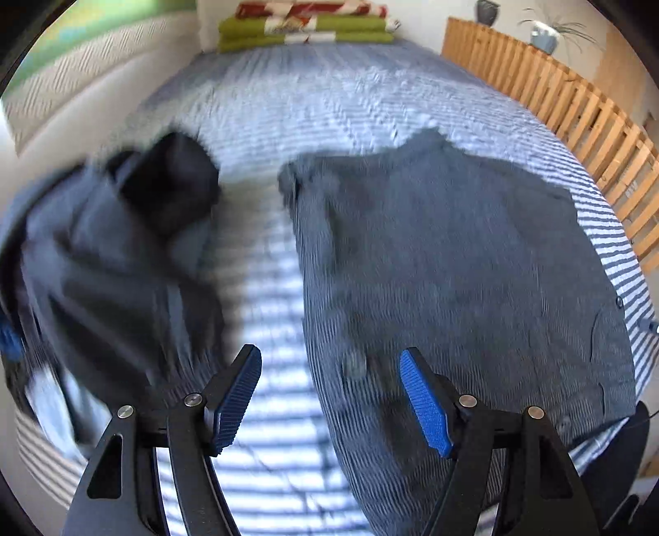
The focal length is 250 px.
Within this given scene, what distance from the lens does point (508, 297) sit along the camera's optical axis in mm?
169

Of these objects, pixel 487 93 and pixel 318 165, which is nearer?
pixel 318 165

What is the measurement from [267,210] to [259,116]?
0.22 m

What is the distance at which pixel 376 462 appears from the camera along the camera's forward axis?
0.400 feet

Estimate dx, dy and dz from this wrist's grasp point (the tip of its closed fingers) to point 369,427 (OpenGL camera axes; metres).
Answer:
(0.023, -0.054, -0.003)

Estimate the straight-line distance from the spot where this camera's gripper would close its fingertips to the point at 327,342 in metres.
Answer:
0.03

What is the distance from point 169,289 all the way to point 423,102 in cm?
45.0

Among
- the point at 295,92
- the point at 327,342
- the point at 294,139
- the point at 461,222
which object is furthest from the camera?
the point at 295,92

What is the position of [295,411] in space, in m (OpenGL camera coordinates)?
(-0.023, -0.083, -0.143)

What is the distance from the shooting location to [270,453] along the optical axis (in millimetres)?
129

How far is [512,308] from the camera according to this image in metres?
0.17

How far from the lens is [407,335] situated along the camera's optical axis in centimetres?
16.0

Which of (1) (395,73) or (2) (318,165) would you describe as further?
(1) (395,73)

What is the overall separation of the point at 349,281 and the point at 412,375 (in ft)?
0.34

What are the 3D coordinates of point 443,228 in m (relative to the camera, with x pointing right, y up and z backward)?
(0.097, 0.044, -0.202)

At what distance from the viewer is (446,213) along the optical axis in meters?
0.21

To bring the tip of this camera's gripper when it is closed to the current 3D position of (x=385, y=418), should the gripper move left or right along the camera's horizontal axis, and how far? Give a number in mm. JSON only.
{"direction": "right", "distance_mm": 33}

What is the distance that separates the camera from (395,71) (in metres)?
0.44

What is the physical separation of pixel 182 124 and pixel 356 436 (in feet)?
1.69

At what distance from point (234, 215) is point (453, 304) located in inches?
7.85

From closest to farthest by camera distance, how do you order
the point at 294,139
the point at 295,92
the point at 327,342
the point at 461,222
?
the point at 327,342 → the point at 461,222 → the point at 294,139 → the point at 295,92

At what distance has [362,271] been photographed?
18.4 cm

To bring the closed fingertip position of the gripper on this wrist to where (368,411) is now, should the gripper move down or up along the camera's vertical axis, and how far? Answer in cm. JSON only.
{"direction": "down", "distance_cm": 4.5}

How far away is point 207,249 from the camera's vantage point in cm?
20.1

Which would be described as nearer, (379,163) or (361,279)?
(361,279)

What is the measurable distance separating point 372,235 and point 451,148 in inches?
7.09

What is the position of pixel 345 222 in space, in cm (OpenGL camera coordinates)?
(1.1, 4.7, -20.5)
